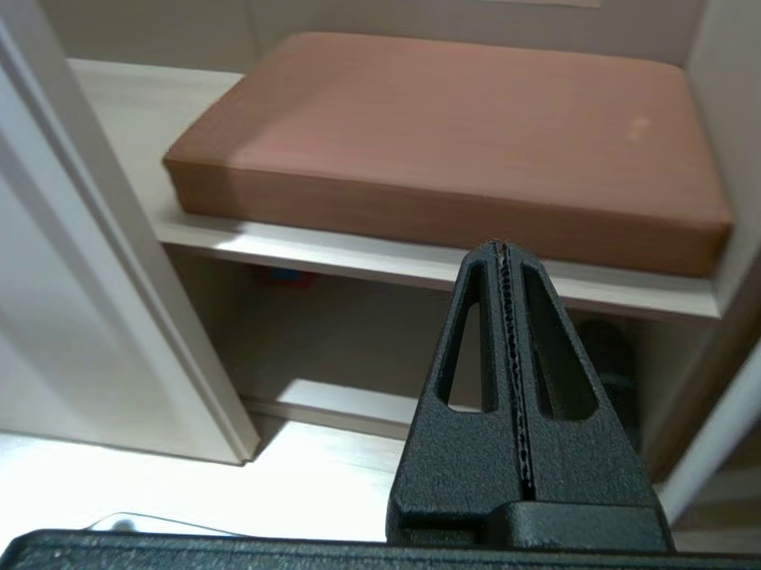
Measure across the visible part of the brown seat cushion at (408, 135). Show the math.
Actual size ≈ 64.0 cm
Edge pixels: (207, 111), (716, 174)
Size in the image = √((716 − 207)² + (174 − 111)²) = 513 px
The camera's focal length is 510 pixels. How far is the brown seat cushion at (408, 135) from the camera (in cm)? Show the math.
Depth = focal length × actual size ÷ size in the image = 510 × 64.0 ÷ 513 = 63.6 cm
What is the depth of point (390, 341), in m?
0.945
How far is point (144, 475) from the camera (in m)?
0.819
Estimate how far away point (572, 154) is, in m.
0.609
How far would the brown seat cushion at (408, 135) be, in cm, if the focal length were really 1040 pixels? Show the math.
Depth = focal length × actual size ÷ size in the image = 1040 × 64.0 ÷ 513 = 129.7 cm
